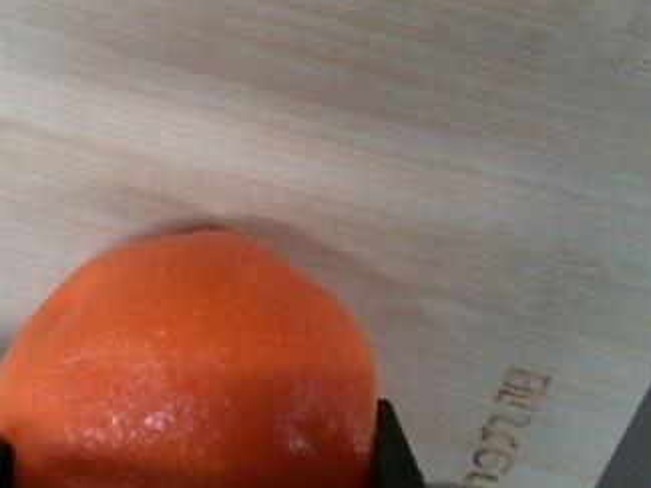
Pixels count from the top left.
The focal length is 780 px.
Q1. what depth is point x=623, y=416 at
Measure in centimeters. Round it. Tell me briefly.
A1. From where the picture was taken, point x=623, y=416 is about 19 cm away.

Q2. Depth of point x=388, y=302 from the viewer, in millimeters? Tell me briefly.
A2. The camera sees point x=388, y=302 at a depth of 175 mm.

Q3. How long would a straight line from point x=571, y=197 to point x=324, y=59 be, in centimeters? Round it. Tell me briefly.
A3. The 3D distance between point x=571, y=197 and point x=324, y=59 comes to 6 cm.

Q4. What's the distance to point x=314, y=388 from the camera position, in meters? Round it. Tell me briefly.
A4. Point x=314, y=388 appears at a camera distance of 0.13 m.

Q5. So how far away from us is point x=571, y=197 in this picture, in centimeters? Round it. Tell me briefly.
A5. The depth of point x=571, y=197 is 17 cm.

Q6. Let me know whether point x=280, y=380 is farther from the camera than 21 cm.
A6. No

